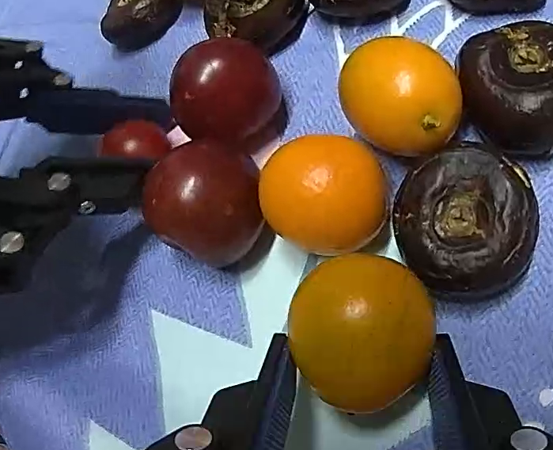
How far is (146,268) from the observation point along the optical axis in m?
0.179

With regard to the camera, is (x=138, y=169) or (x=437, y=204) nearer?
(x=437, y=204)

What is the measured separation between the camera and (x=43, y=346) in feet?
0.623

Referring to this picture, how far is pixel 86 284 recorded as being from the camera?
0.190 meters

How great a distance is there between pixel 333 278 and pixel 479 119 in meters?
0.066

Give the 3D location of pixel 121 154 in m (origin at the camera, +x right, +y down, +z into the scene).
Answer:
(-0.058, -0.025, 0.174)

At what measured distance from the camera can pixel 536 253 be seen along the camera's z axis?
4.83 inches

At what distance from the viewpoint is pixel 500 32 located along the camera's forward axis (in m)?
0.130

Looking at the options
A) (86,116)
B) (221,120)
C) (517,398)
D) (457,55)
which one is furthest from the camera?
(86,116)

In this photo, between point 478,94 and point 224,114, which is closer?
point 478,94

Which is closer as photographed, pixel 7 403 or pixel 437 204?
pixel 437 204

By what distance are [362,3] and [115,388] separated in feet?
0.543

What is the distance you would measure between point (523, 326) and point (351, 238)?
5.4 centimetres

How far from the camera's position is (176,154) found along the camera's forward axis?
15.0cm

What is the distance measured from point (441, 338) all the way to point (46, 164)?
131 mm

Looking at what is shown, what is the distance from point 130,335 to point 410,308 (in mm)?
111

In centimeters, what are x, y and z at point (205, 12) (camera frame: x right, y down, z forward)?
(-3.2, -8.6, 18.5)

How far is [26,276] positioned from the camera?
5.10 inches

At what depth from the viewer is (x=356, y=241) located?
0.436 feet

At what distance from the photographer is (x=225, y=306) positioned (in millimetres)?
159

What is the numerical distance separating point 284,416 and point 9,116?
157 millimetres

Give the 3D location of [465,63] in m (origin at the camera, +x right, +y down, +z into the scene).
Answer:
(0.055, -0.049, 0.132)

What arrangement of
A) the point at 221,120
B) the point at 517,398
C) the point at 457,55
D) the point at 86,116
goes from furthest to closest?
the point at 86,116, the point at 221,120, the point at 457,55, the point at 517,398
